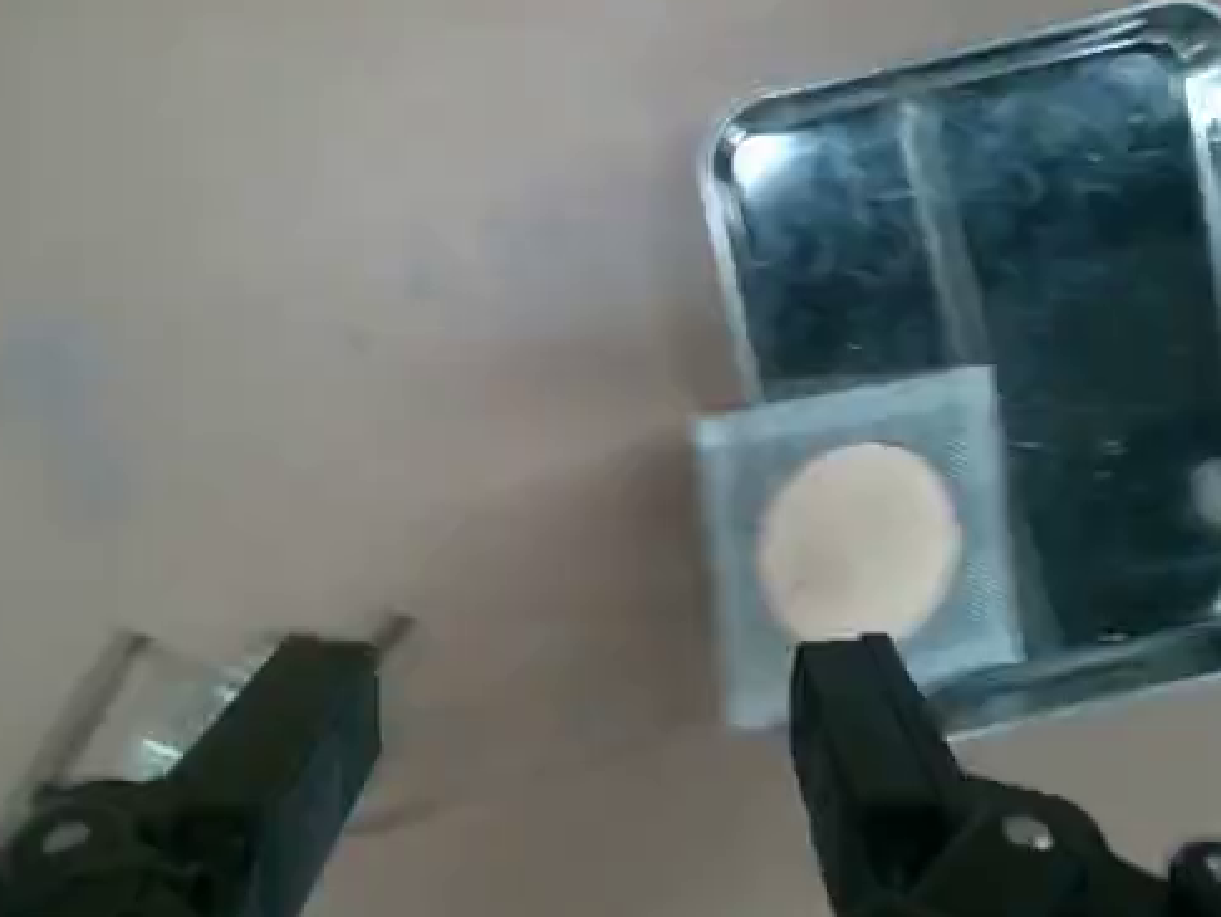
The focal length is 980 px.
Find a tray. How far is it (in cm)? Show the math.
Location: (978, 61)
Endpoints: (960, 50), (1100, 696)
Size in pixels = sqrt((1100 - 960)^2 + (696 - 50)^2) = 661 px
True size ≈ 26.1 cm
Distance from the camera = focal length * true size / size in pixels = 980 * 26.1 / 661 = 38.7 cm
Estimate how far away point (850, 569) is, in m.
0.377
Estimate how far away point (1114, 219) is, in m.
0.378
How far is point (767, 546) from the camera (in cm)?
36.9
